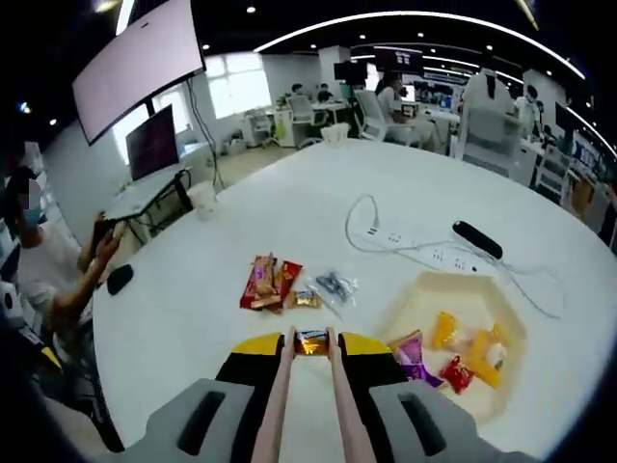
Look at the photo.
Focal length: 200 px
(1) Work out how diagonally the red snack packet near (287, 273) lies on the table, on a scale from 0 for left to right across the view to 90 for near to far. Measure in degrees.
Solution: 69
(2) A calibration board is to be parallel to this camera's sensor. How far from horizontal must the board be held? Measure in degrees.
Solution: 52
